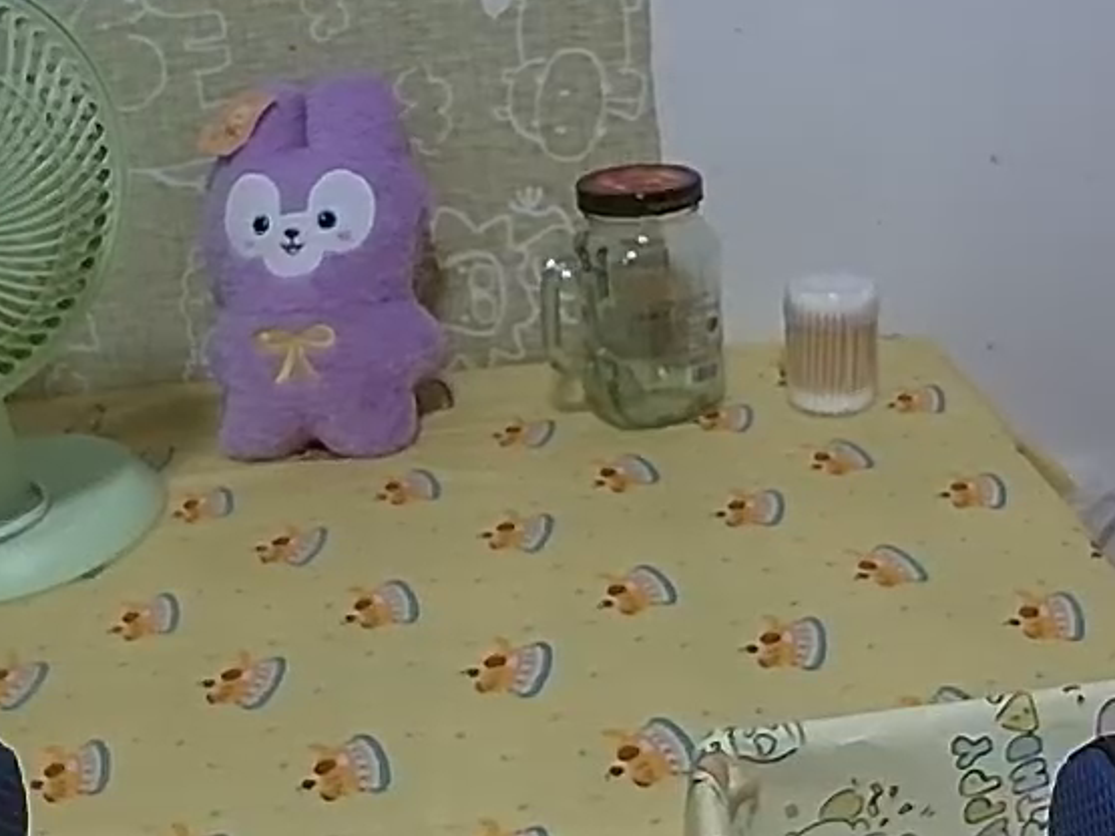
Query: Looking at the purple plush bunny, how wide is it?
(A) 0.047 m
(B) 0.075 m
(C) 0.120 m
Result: (C) 0.120 m
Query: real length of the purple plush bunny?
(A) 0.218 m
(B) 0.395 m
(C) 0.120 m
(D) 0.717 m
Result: (A) 0.218 m
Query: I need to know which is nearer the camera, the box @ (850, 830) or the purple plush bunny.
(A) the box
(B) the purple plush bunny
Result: (A) the box
